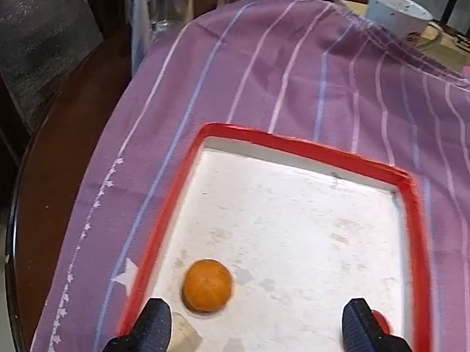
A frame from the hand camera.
Q: If a photographer sorted just the white cup at (405, 18) and the orange at (208, 278) into near and far layers, would the orange at (208, 278) go in the foreground or the background?
A: the foreground
Q: Which direction, left or right from the camera's perspective, does the white cup at (405, 18) travel if someone pushes it directly toward the orange at (208, 278)?
A: left
Q: If the image were rotated by two quarter turns, would the white cup at (405, 18) sit on the left or right?
A: left
Q: If you rotated this photo by 180 degrees, would the white cup at (405, 18) be the lower of the two, compared with the orange at (208, 278)?
A: yes
Q: Scanning the photo bottom row first and moving up, which gets encountered earlier, the white cup at (405, 18) or the orange at (208, 278)?
A: the orange
